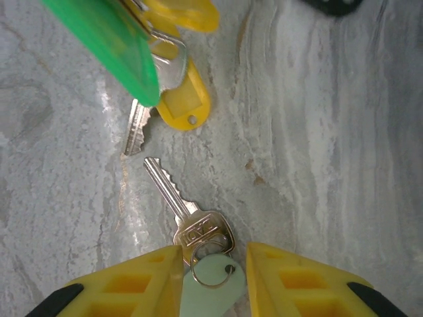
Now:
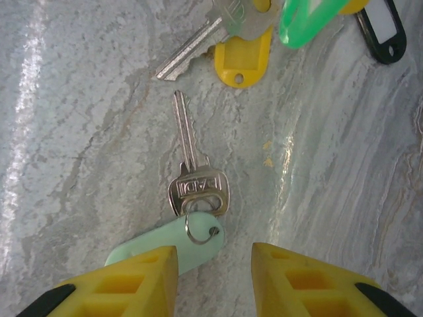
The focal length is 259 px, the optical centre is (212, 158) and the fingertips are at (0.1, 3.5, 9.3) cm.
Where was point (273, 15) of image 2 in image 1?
[183, 52]
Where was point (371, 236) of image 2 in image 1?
out of view
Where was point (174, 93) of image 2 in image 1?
[144, 161]
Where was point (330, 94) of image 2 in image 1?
[296, 81]
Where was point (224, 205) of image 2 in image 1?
[230, 240]
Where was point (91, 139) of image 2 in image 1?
[100, 226]
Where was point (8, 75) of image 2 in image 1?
[34, 205]
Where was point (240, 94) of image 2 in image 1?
[201, 132]
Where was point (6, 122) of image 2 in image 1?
[44, 238]
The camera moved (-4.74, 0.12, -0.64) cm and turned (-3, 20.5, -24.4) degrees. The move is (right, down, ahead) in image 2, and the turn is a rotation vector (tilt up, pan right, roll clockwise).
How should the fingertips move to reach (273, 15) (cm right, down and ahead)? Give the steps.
Same point in image 1: (183, 52)
Lens distortion: small
With the camera's turn undone = (183, 52) rotated by (3, -20.5, 24.4) degrees = (139, 4)
Shift in x = 139 - 273 = -134 px
Pixels from centre = 139 - 212 = -73 px
Depth = (focal length · move right - pixels from centre · move ahead) / shift = (259 · (-4.74) - (-73) · (-0.64)) / (-134) = (-1227.66 - 46.72) / (-134) = -1274.38 / (-134) = 9.5 cm
Right of the camera = (x - centre x) · depth / focal length = (273 - 212) · 9.5 / 259 = 2.2 cm
Down from the camera = (y - centre y) · depth / focal length = (15 - 158) · 9.5 / 259 = -5.2 cm
From the fingertips = (right, down, depth) - fingertips = (2.2, -5.2, 9.5) - (0.1, 3.5, 9.3) = (2.1, -8.7, 0.2) cm
Between the fingers? no
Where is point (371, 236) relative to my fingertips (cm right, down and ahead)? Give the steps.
Same point in image 1: out of view, so can't triangulate
Estimated depth ≈ 13.1 cm
Right of the camera ≈ 8.2 cm
Down from the camera ≈ 4.0 cm
From the fingertips = (right, down, depth) - fingertips = (8.2, 4.0, 13.1) - (0.1, 3.5, 9.3) = (8.1, 0.5, 3.8) cm
Between the fingers? no
